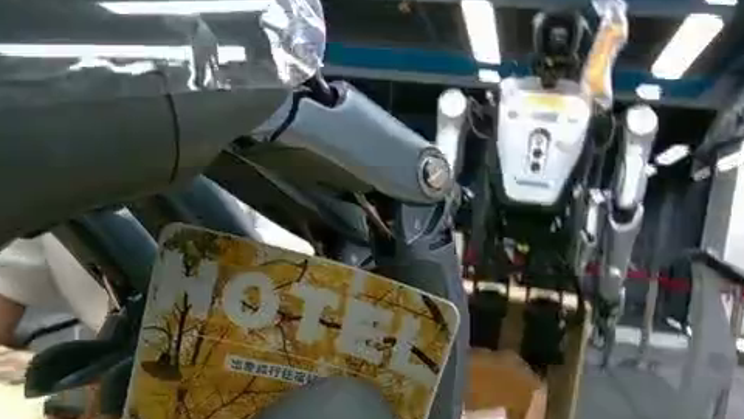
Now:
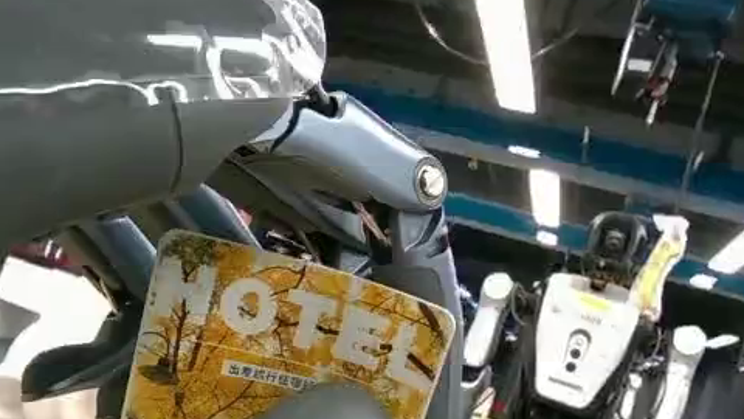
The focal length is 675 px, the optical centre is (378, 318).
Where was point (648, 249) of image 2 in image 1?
[592, 38]
